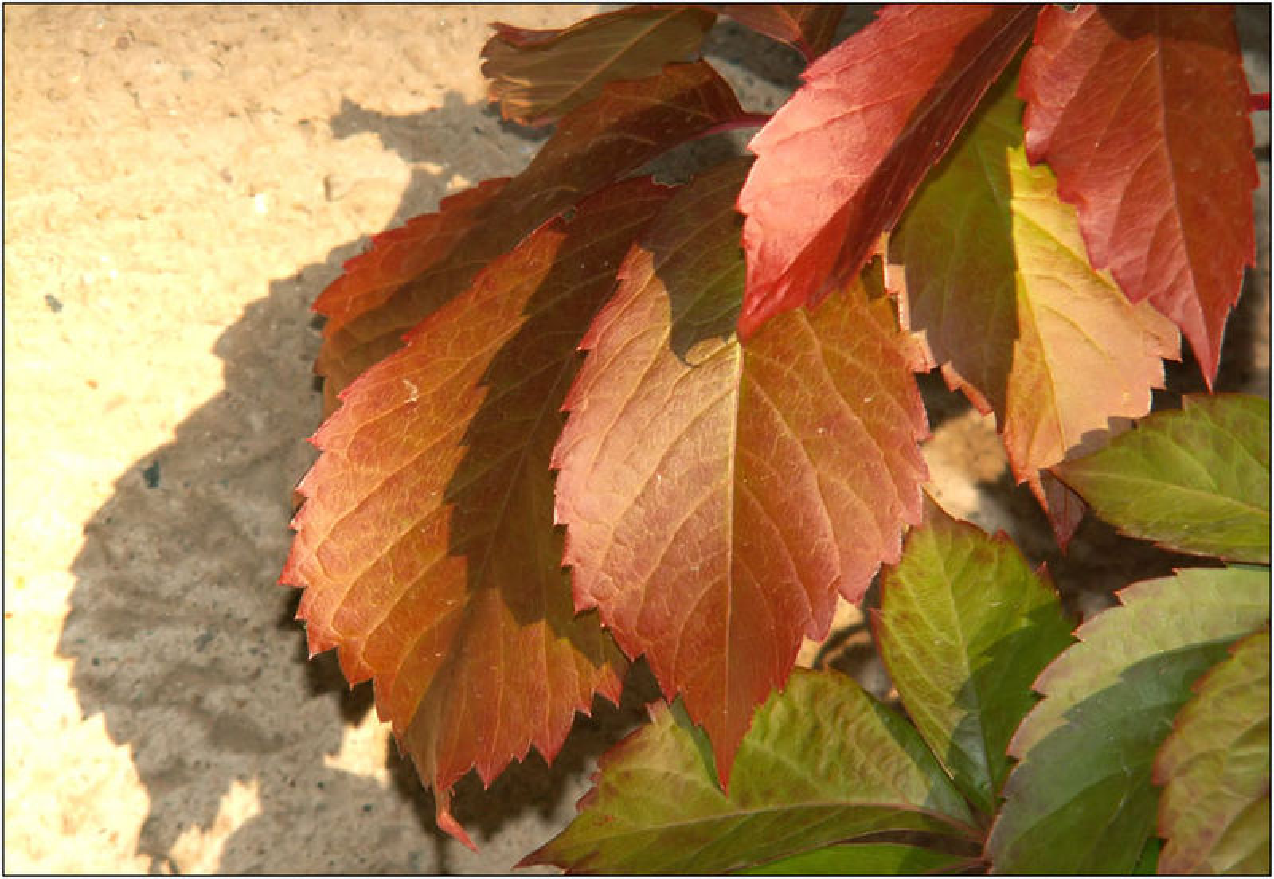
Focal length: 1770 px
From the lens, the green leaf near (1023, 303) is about 26.5 cm away.
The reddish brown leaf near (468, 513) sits 26.1 cm from the camera.
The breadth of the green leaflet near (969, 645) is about 2.9 cm.
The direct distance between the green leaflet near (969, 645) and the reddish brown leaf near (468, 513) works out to 8.1 cm.
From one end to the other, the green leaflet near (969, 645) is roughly 4.7 cm.
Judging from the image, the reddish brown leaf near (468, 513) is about 8.8 cm long.
